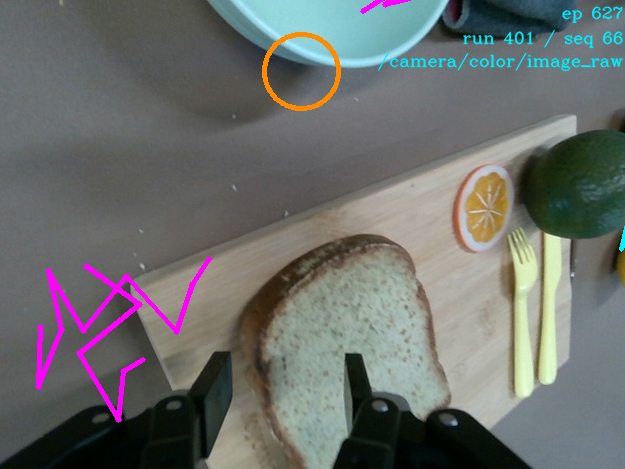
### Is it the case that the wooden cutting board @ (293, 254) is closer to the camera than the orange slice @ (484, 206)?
yes

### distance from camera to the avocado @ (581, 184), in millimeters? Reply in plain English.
The avocado @ (581, 184) appears at a camera distance of 226 millimeters.

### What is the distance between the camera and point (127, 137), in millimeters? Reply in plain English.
Point (127, 137) appears at a camera distance of 155 millimeters.

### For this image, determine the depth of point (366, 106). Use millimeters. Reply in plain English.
Point (366, 106) lies at roughly 209 millimeters from the camera.

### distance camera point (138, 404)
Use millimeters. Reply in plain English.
The camera is separated from point (138, 404) by 179 millimeters.

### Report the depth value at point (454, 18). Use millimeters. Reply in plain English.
Point (454, 18) appears at a camera distance of 212 millimeters.

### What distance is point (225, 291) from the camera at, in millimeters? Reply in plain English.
Along the camera's viewing axis, point (225, 291) is 176 millimeters out.

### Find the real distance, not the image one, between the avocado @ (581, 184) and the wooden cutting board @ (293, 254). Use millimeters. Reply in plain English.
Going straight from the avocado @ (581, 184) to the wooden cutting board @ (293, 254) covers 180 millimeters.

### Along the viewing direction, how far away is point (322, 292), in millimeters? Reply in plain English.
Point (322, 292) is at a depth of 185 millimeters.

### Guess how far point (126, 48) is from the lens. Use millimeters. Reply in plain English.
Seen from the camera, point (126, 48) lies at a depth of 148 millimeters.

